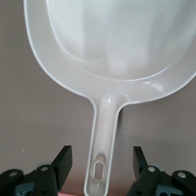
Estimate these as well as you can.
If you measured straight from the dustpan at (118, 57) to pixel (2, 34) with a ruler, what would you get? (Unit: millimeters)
181
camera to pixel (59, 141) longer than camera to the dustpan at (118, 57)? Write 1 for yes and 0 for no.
1
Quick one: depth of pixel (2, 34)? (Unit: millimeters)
254
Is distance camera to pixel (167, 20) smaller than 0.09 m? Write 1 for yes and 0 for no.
0
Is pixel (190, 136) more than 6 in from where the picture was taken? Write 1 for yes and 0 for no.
1
